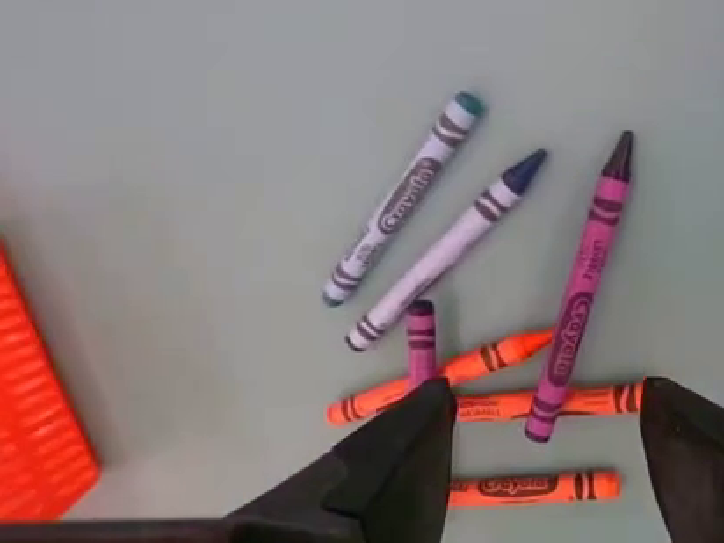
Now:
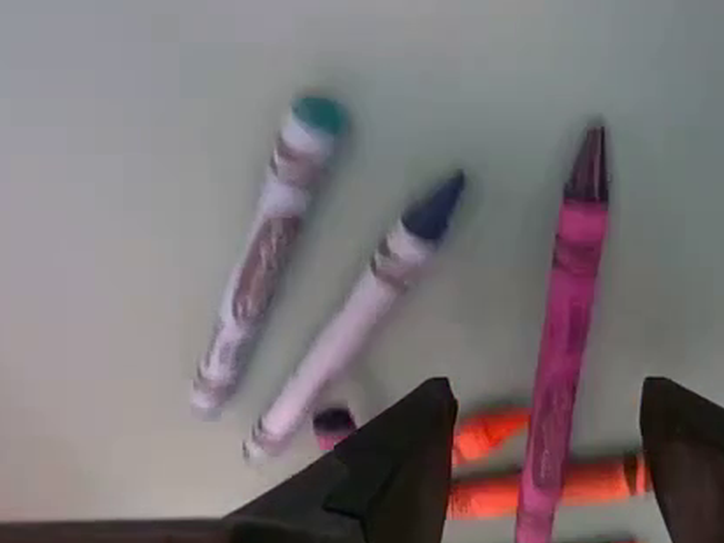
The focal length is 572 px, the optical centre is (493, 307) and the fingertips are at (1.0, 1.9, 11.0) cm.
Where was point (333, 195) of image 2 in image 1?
[464, 153]
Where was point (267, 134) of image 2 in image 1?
[436, 109]
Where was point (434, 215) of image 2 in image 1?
[523, 175]
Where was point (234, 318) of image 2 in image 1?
[377, 227]
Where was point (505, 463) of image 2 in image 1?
[526, 381]
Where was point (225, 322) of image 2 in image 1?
[370, 229]
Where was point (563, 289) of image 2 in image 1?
[592, 233]
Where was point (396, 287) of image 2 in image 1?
[489, 218]
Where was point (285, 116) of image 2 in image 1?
[449, 100]
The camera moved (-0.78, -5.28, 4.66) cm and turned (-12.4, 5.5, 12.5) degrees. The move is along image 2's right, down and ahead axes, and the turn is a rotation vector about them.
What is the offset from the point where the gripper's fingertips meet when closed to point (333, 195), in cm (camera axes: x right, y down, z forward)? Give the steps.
Same point in image 1: (464, 153)
Lens distortion: small
Corrected for the turn = (464, 153) rotated by (12.4, -5.5, -12.5) degrees = (353, 25)
Disparity in y = 25 - 195 = -170 px
Pixels from centre = 25 - 307 = -282 px
Depth = (focal length * move down - pixels from centre * move ahead) / disparity = (572 * (-5.28) - (-282) * 4.66) / (-170) = (-3020.16 - (-1314.12)) / (-170) = -1706.04 / (-170) = 10.0 cm
Right of the camera = (x - centre x) * depth / focal length = (333 - 493) * 10.0 / 572 = -2.8 cm
Down from the camera = (y - centre y) * depth / focal length = (195 - 307) * 10.0 / 572 = -2.0 cm
From the fingertips = (right, down, depth) - fingertips = (-2.8, -2.0, 10.0) - (1.0, 1.9, 11.0) = (-3.8, -3.9, -1.0) cm
Between the fingers? no
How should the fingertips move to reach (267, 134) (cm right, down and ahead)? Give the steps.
Same point in image 1: (436, 109)
Lens distortion: small
Corrected for the turn = (436, 109) rotated by (12.4, -5.5, -12.5) degrees = (309, -21)
Disparity in y = -21 - 134 = -155 px
Pixels from centre = -21 - 307 = -328 px
Depth = (focal length * move down - pixels from centre * move ahead) / disparity = (572 * (-5.28) - (-328) * 4.66) / (-155) = (-3020.16 - (-1528.48)) / (-155) = -1491.68 / (-155) = 9.6 cm
Right of the camera = (x - centre x) * depth / focal length = (267 - 493) * 9.6 / 572 = -3.8 cm
Down from the camera = (y - centre y) * depth / focal length = (134 - 307) * 9.6 / 572 = -2.9 cm
From the fingertips = (right, down, depth) - fingertips = (-3.8, -2.9, 9.6) - (1.0, 1.9, 11.0) = (-4.8, -4.8, -1.4) cm
Between the fingers? no
